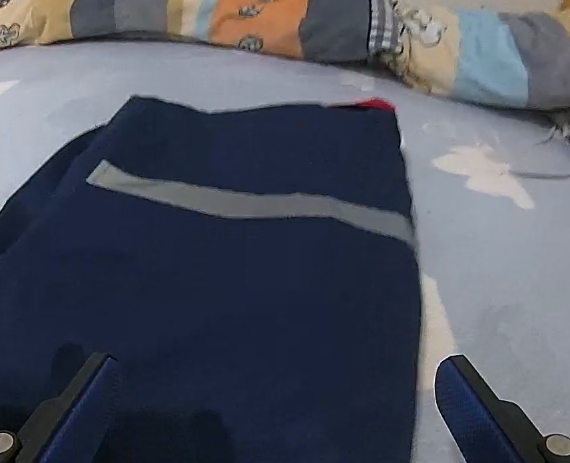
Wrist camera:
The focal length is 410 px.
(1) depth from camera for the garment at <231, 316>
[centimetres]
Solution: 19.5 centimetres.
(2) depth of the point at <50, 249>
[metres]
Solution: 0.208 metres.
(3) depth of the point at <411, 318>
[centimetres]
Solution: 22.3 centimetres.
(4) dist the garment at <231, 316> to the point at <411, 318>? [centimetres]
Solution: 10.3 centimetres.
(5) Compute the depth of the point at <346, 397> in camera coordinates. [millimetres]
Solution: 172 millimetres.
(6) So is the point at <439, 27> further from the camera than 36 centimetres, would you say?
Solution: Yes.
